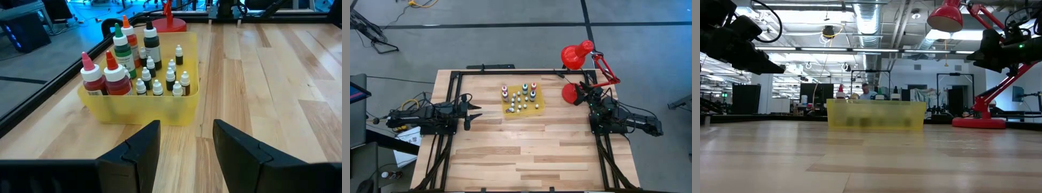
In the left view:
For the next grasp on the yellow bin at (x=155, y=109), shift left or shift right? Return JSON.
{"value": "left"}
What is the depth gap between the gripper fingertips and the yellow bin at (x=155, y=109), along the approach direction only (centimeters)? A rough figure will do. Return JSON.
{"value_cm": 14}
